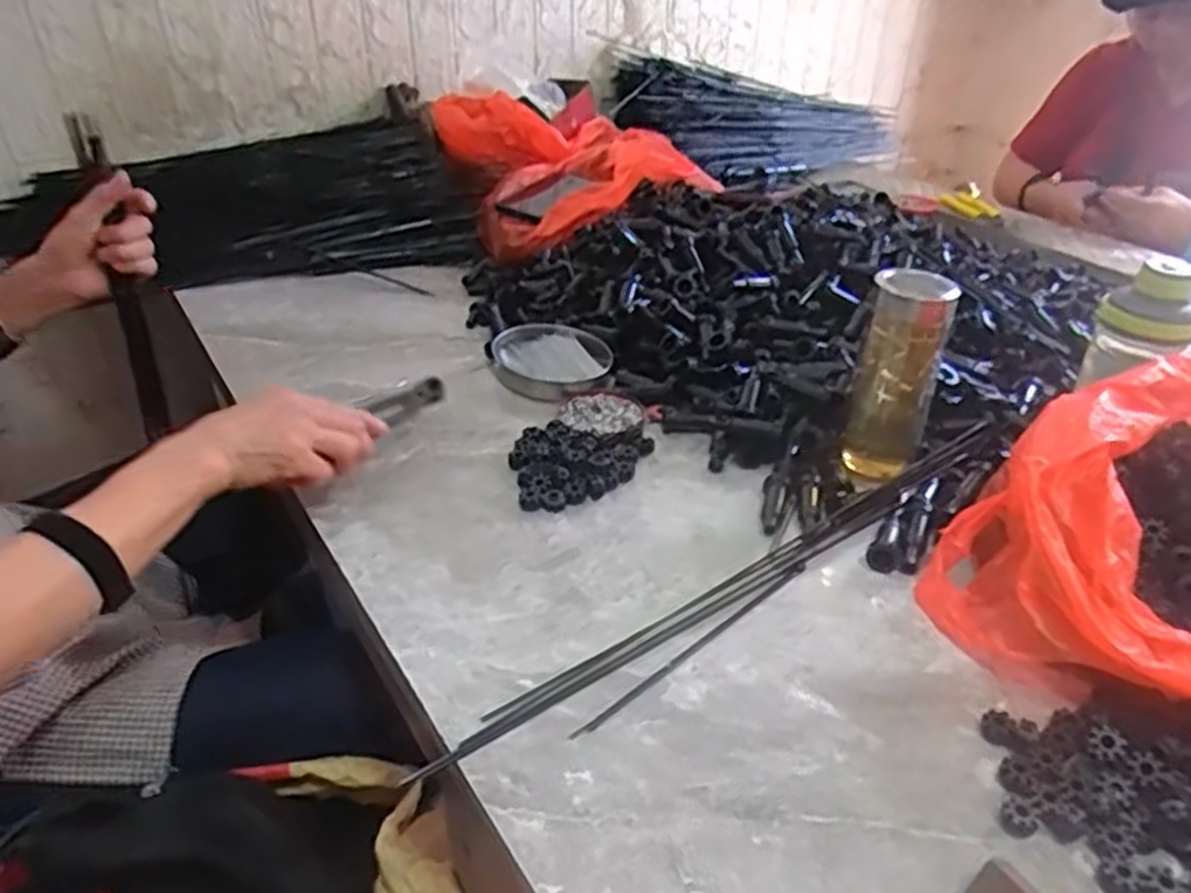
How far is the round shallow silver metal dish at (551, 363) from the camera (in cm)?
87.4
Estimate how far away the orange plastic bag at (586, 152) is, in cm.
118.8
